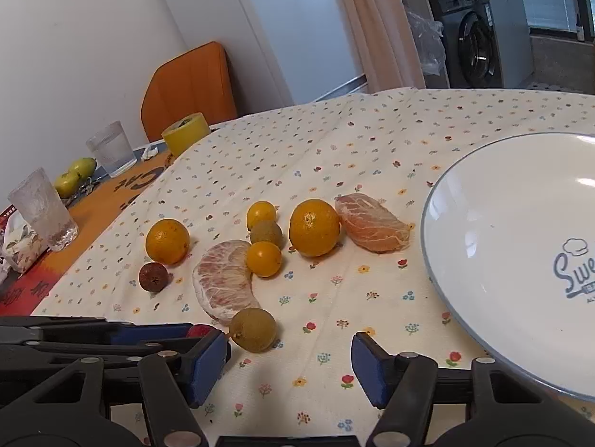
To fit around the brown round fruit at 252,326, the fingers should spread 27 mm.
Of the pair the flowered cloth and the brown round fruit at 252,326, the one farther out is the flowered cloth.
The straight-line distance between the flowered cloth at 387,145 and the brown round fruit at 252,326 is 239 mm.
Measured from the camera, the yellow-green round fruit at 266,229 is 271 mm away.
